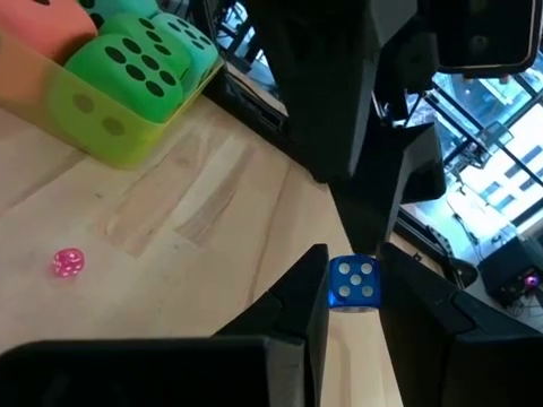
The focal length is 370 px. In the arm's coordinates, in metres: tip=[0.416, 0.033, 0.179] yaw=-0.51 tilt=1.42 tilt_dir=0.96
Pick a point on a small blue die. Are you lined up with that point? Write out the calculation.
Small blue die: pixel (354, 282)
Spot straight below the gripper: below the image
Error right in the image ~ -0.005 m
Error up in the image ~ -0.012 m, ignoring height (the point only appears above the landing spot because of the viewpoint)
Image right, in the arm's axes = (cos(yaw), sin(yaw)) = (cos(-0.51), sin(-0.51)) = (0.873, -0.488)
Image up, in the arm's axes = (-sin(yaw), cos(yaw)) = (0.488, 0.873)
Move = error right * image right + error up * image up = -0.005 * (0.873, -0.488) + (-0.012) * (0.488, 0.873) = (-0.010, -0.008) m
Target = tip + move = (0.416, 0.033) + (-0.010, -0.008) = (0.406, 0.025) m
Distance to move = sqrt((-0.010)**2 + (-0.008)**2) = 0.013 m
Lined up (within 0.02 m)? 0.013 < 0.02, so yes
